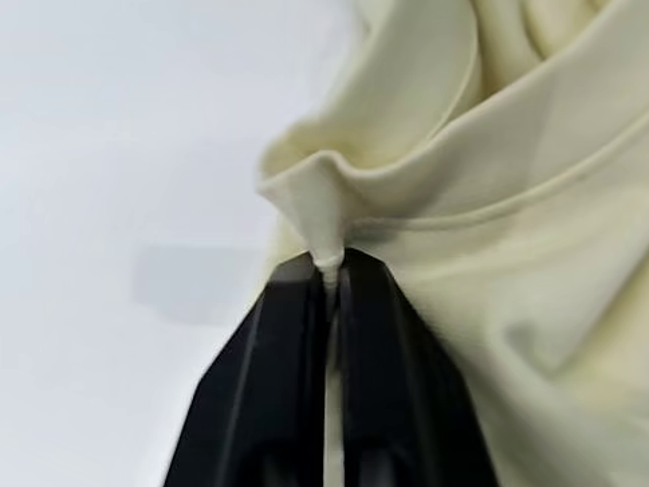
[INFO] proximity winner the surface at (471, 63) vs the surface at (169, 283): surface at (471, 63)
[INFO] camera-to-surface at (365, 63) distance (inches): 3.6
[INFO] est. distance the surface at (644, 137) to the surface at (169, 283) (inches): 4.6
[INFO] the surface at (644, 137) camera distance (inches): 3.1
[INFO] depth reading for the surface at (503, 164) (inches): 3.3
